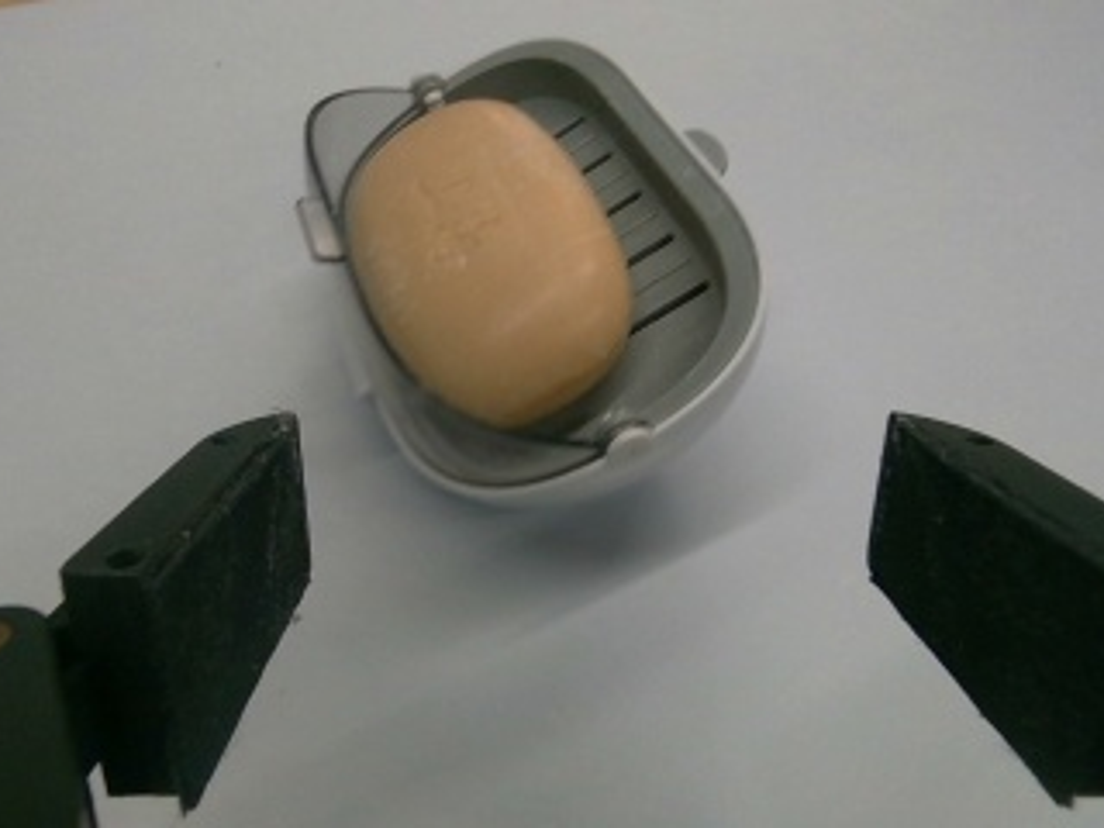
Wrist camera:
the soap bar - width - 5.5 cm
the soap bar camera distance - 15.6 cm
